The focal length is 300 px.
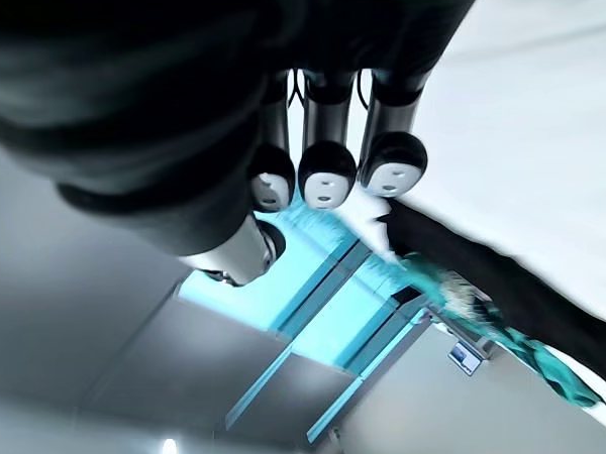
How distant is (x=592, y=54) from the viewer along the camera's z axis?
0.489ft

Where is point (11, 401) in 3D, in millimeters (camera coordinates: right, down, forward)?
(-1802, 1076, 1780)

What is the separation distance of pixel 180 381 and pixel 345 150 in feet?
8.05

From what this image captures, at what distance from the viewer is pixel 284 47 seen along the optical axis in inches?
2.52

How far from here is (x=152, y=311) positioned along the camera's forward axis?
70.53 inches

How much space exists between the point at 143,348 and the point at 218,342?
0.46 metres

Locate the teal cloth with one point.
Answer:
(529,355)

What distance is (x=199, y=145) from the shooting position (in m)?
0.06

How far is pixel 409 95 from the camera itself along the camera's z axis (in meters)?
0.10

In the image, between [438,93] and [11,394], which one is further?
[11,394]

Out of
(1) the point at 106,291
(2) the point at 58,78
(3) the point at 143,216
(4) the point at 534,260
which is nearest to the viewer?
(2) the point at 58,78

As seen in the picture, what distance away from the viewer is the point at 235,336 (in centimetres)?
205.0

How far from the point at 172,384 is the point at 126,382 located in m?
0.29

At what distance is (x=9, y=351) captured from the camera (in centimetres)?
164.8

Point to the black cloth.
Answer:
(489,279)

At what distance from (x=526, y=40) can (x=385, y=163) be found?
0.442 feet

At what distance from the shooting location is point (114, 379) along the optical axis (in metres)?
1.94

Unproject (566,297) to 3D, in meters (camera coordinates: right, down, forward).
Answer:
(0.338, 0.090, 0.389)

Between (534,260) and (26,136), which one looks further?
(534,260)
